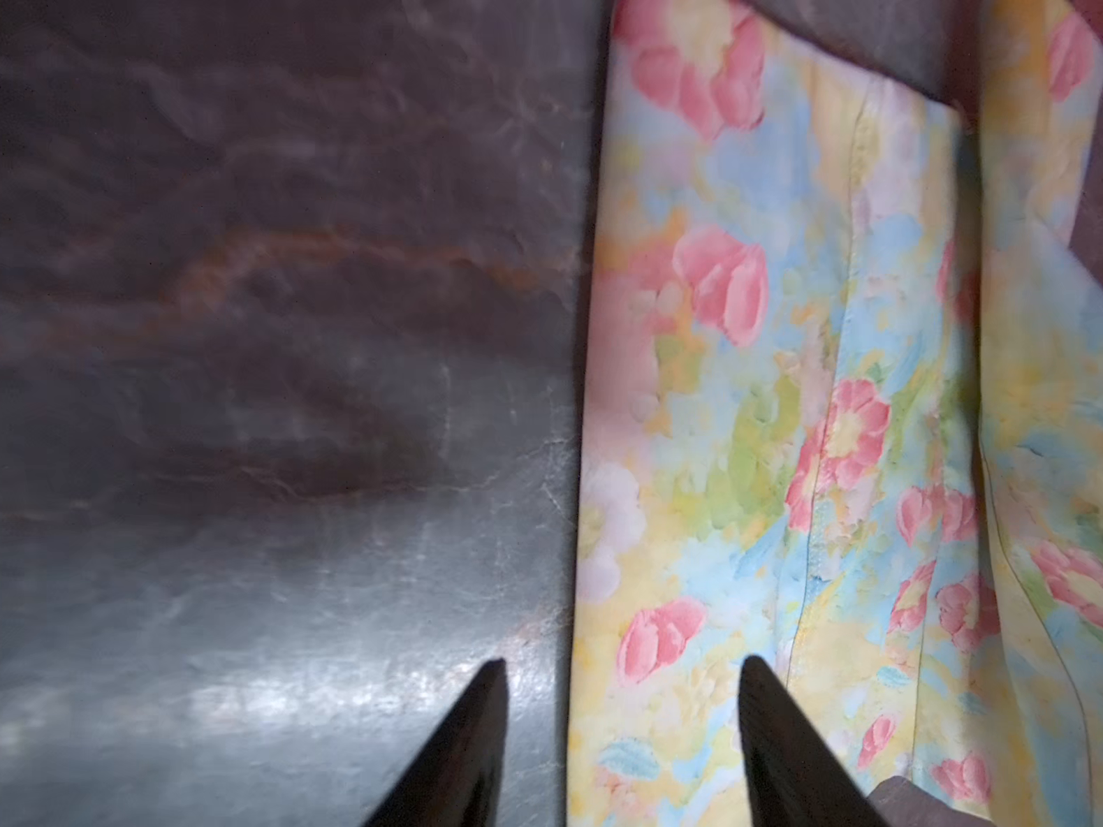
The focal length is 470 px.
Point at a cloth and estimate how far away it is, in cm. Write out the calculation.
Position in the image: (923, 504)
Opposite edges: (932, 102), (932, 794)
Apparent span = 794 - 102 = 692 px
Physical span ~ 35.1 cm
Depth = focal length * physical span / apparent span = 470 * 35.1 / 692 = 23.8 cm
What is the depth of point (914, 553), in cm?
22.9
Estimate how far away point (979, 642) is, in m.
0.258
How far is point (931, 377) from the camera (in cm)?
20.9
